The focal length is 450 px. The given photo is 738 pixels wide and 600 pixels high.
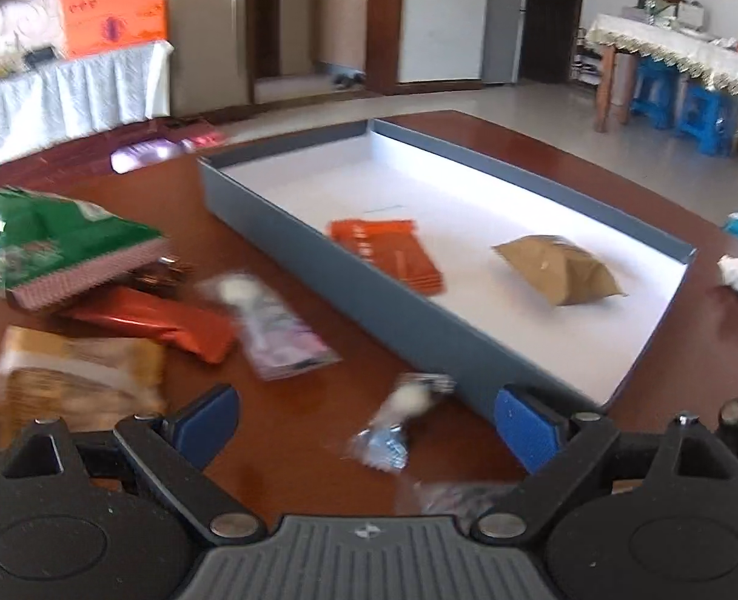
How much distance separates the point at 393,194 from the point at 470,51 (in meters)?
3.304

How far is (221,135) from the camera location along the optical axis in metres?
1.939

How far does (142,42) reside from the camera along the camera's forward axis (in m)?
1.411

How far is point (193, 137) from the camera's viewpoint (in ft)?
6.023

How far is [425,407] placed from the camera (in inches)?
7.54

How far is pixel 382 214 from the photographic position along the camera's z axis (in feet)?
1.097

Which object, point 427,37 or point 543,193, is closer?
point 543,193

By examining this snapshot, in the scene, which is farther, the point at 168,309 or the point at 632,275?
the point at 632,275

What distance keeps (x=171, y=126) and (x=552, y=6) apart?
4035 mm

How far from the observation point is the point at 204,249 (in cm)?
29.5

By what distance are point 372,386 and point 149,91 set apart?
181.8 cm

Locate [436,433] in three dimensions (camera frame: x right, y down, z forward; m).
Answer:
(0.029, 0.057, 0.187)

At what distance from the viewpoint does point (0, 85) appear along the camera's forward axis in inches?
44.45

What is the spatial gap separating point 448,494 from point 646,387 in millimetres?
132

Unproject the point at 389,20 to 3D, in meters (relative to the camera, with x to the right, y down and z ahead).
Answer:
(0.137, -1.798, 2.527)

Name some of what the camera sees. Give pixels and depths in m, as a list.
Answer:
- box (468, 353): 0.183 m
- table (310, 469): 0.170 m
- small wrapped sweet (401, 420): 0.182 m

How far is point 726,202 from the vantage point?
5.934ft

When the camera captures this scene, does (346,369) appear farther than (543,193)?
No
